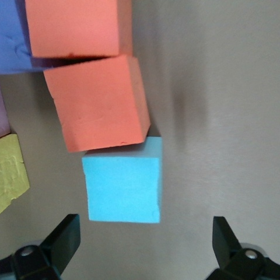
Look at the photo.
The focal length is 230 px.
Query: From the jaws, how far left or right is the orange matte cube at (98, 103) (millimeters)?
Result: Left 33 mm
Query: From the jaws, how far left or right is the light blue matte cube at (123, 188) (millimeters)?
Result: Left 18 mm
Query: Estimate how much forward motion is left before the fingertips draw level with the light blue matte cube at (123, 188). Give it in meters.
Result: 0.010 m
